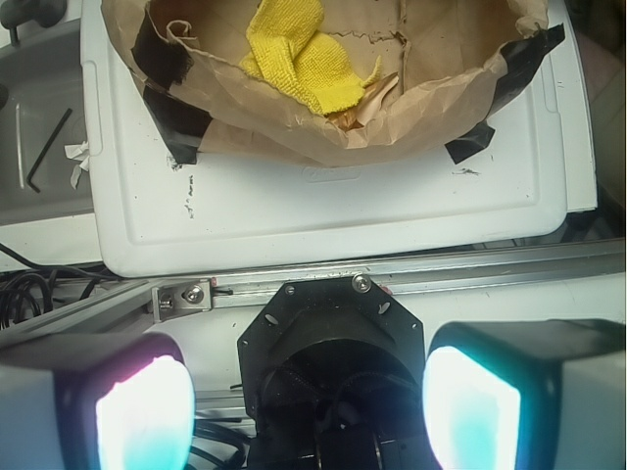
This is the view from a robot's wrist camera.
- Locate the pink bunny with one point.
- I don't see any pink bunny in this image.
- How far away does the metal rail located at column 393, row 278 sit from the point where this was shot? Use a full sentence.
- The metal rail located at column 393, row 278 is at a depth of 27.3 cm.
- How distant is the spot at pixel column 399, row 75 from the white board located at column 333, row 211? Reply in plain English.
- Straight-line distance, the white board located at column 333, row 211 to the spot at pixel column 399, row 75: 12.3 cm.
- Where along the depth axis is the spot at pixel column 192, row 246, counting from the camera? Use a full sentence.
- In this image, the depth of the spot at pixel column 192, row 246 is roughly 28.4 cm.
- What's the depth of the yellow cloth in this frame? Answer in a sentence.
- The distance between the camera and the yellow cloth comes out to 24.5 cm.
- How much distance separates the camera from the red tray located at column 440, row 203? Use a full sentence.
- I'd need a view that shows the red tray, and this one doesn't.
